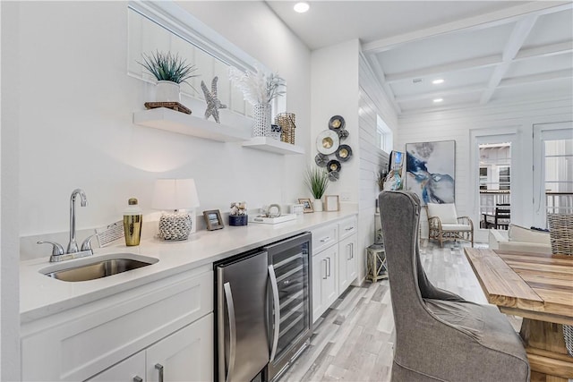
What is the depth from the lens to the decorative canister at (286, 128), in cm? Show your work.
Opposite edges: (285, 112), (285, 142)
Actual span across the view ≈ 30.8 cm
Span in pixels = 142 - 112 = 30 px
Focal length ≈ 290 px
Distance = focal length × actual span / span in pixels = 290 × 30.8 / 30 = 297.7 cm
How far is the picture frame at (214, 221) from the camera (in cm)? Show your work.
Opposite edges: (211, 209), (216, 230)
Actual span across the view ≈ 15.2 cm
Span in pixels = √((216 - 211)² + (230 - 209)²) = 22 px
Distance = focal length × actual span / span in pixels = 290 × 15.2 / 22 = 200.4 cm
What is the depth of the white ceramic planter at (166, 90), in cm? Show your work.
Opposite edges: (155, 91), (180, 91)
Actual span across the view ≈ 14.7 cm
Span in pixels = 180 - 155 = 25 px
Distance = focal length × actual span / span in pixels = 290 × 14.7 / 25 = 170.5 cm
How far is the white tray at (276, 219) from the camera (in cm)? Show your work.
Opposite edges: (250, 221), (296, 218)
Actual span across the view ≈ 39.1 cm
Span in pixels = √((296 - 250)² + (221 - 218)²) = 46 px
Distance = focal length × actual span / span in pixels = 290 × 39.1 / 46 = 246.5 cm
